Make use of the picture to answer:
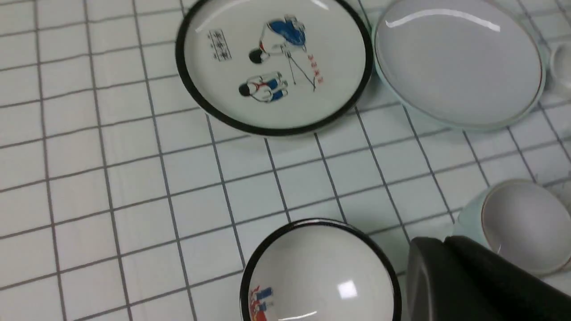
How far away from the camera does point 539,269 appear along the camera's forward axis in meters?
0.331

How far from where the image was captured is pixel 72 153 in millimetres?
362

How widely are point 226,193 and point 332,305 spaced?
0.130 metres

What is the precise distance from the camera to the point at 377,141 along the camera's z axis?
390 mm

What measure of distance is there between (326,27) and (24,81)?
298mm

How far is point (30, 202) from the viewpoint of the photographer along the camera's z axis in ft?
1.129

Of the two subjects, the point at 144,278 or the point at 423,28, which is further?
the point at 423,28

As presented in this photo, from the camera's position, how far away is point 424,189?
37.7 cm

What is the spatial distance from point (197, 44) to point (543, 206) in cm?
34.7

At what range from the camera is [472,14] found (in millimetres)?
447

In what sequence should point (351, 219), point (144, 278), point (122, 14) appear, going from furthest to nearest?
point (122, 14) → point (351, 219) → point (144, 278)

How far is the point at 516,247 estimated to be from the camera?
34.4cm

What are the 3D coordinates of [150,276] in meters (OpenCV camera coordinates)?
(-0.112, 0.091, 0.332)

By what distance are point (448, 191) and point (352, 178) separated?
3.56 inches

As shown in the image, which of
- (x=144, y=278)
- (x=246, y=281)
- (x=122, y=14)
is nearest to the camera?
(x=246, y=281)

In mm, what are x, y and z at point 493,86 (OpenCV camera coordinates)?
(212, -81, 415)

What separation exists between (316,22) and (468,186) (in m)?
0.224

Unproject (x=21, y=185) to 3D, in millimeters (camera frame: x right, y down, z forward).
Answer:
(-228, 17, 348)

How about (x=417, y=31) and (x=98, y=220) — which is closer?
(x=98, y=220)

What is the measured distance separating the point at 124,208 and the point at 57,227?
0.180 ft

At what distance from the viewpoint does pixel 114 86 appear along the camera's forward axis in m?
0.387

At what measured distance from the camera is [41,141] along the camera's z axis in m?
0.363

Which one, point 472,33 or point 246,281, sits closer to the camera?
point 246,281
